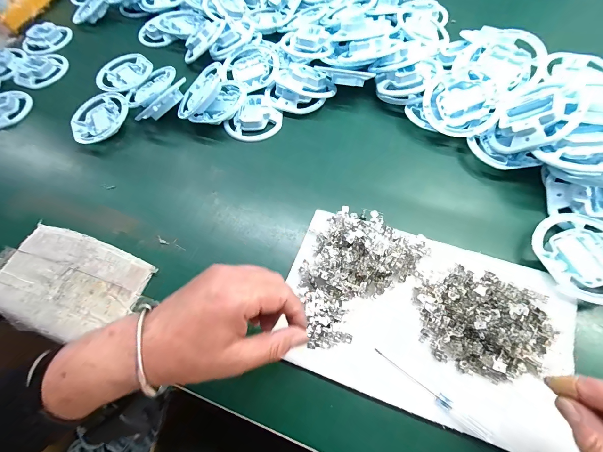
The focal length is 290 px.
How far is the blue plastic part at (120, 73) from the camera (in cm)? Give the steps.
Edge pixels: (96, 85), (151, 62)
Actual size ~ 11.1 cm
Size in pixels = sqrt((151 - 96)**2 + (85 - 62)**2) = 60 px
Distance from the camera = focal length * actual size / size in pixels = 290 * 11.1 / 60 = 53.6 cm
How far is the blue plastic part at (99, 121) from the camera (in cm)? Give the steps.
Edge pixels: (72, 134), (127, 101)
Actual size ~ 11.0 cm
Size in pixels = sqrt((127 - 72)**2 + (134 - 101)**2) = 64 px
Distance from the camera = focal length * actual size / size in pixels = 290 * 11.0 / 64 = 49.8 cm
